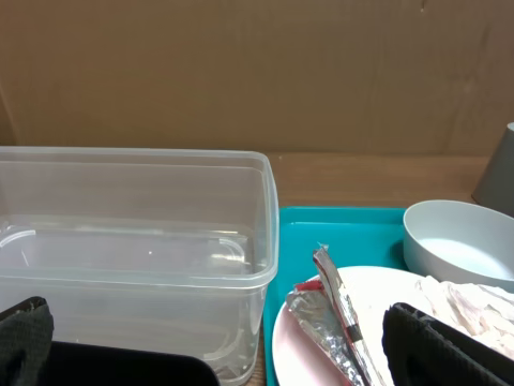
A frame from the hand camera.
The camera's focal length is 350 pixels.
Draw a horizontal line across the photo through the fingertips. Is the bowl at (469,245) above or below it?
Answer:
above
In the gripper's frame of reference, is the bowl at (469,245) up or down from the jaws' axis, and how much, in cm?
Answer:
13.1 cm down
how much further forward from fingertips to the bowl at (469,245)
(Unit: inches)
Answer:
8.9 in
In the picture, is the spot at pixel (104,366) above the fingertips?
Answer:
no
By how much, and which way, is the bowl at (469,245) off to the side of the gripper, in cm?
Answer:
25.8 cm to the right
